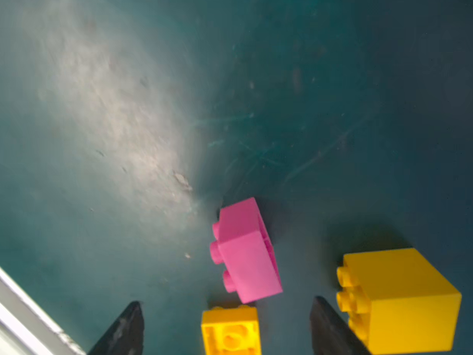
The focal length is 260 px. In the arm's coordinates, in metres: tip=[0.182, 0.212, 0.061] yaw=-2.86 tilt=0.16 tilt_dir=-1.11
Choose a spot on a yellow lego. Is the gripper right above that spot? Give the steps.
Yellow lego: at (400, 300)
Spot straight below the gripper: (219, 261)
Offset right in the image ≈ 0.082 m
Offset up in the image ≈ -0.014 m
Image right, in the arm's axes = (cos(yaw), sin(yaw)) = (cos(-2.86), sin(-2.86)) = (-0.961, -0.278)
Image up, in the arm's axes = (-sin(yaw), cos(yaw)) = (0.278, -0.961)
Move = offset right × image right + offset up × image up = 0.082 × (-0.961, -0.278) + (-0.014) × (0.278, -0.961) = (-0.083, -0.009) m
Target = tip + move = (0.182, 0.212) + (-0.083, -0.009) = (0.099, 0.203) m
Length of the move = √((-0.083)² + (-0.009)²) = 0.083 m
Lined up (within 0.02 m)? 0.083 ≥ 0.02, so no
